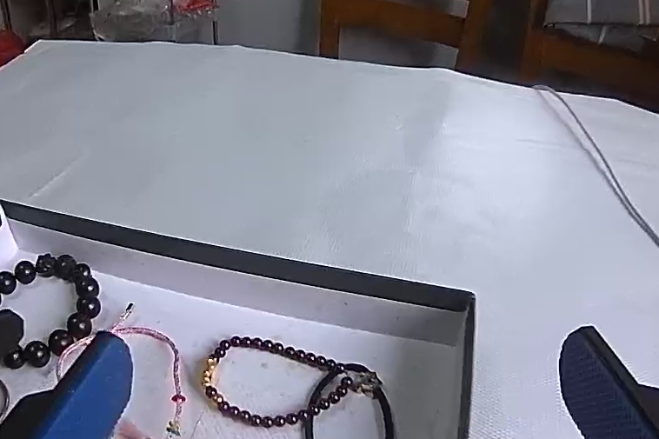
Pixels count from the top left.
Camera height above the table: 23.0 centimetres
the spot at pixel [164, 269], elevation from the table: 1.9 centimetres
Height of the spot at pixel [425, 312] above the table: 2.4 centimetres
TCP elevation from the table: 12.5 centimetres
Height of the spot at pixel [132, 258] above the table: 2.2 centimetres
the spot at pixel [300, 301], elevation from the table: 1.6 centimetres
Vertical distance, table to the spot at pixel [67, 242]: 2.2 centimetres
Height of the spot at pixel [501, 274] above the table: 0.0 centimetres
